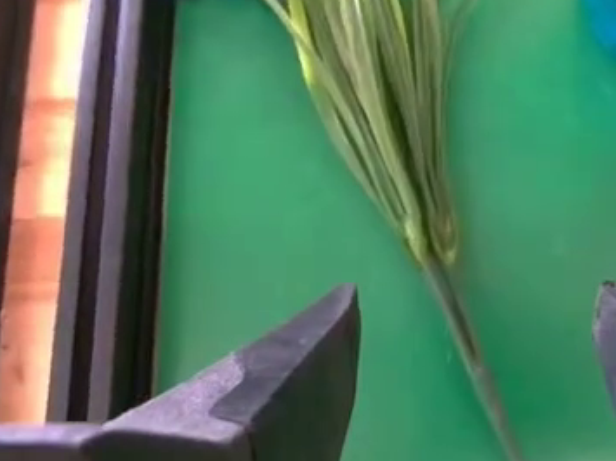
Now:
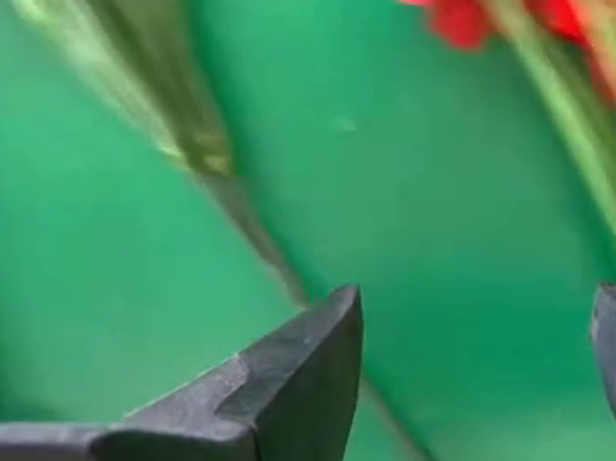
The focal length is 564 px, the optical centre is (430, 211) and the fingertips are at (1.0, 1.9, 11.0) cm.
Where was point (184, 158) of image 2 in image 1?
[419, 243]
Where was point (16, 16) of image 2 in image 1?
[300, 73]
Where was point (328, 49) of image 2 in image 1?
[566, 177]
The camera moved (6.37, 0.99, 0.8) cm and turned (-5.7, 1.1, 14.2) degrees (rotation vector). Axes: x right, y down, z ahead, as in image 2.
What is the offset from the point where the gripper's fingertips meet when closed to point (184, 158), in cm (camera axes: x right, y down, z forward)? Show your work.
In image 1: (419, 243)
Lens distortion: small
Without the rotation = (419, 243) rotated by (5.7, -1.1, -14.2) degrees = (410, 190)
Parallax in x = 410 - 184 = 226 px
Pixels from centre = 410 - 430 = -20 px
Depth = (focal length * move right - pixels from centre * move ahead) / parallax = (564 * 6.37 - (-20) * 0.8) / 226 = (3592.68 - (-16)) / 226 = 3608.68 / 226 = 16.0 cm
Right of the camera = (x - centre x) * depth / focal length = (184 - 430) * 16.0 / 564 = -7.0 cm
Down from the camera = (y - centre y) * depth / focal length = (158 - 211) * 16.0 / 564 = -1.5 cm
From the fingertips = (right, down, depth) - fingertips = (-7.0, -1.5, 16.0) - (1.0, 1.9, 11.0) = (-8.0, -3.4, 5.0) cm
Would the fingertips close on that exact spot? no
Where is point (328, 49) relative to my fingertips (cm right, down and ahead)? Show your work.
In image 1: (566, 177)
Lens distortion: small
Without the rotation = (566, 177) rotated by (5.7, -1.1, -14.2) degrees = (537, 90)
Parallax in x = 537 - 328 = 209 px
Pixels from centre = 537 - 430 = 107 px
Depth = (focal length * move right - pixels from centre * move ahead) / parallax = (564 * 6.37 - 107 * 0.8) / 209 = (3592.68 - 85.6) / 209 = 3507.08 / 209 = 16.8 cm
Right of the camera = (x - centre x) * depth / focal length = (328 - 430) * 16.8 / 564 = -3.0 cm
Down from the camera = (y - centre y) * depth / focal length = (49 - 211) * 16.8 / 564 = -4.8 cm
From the fingertips = (right, down, depth) - fingertips = (-3.0, -4.8, 16.8) - (1.0, 1.9, 11.0) = (-4.0, -6.7, 5.8) cm
Would the fingertips close on that exact spot? no
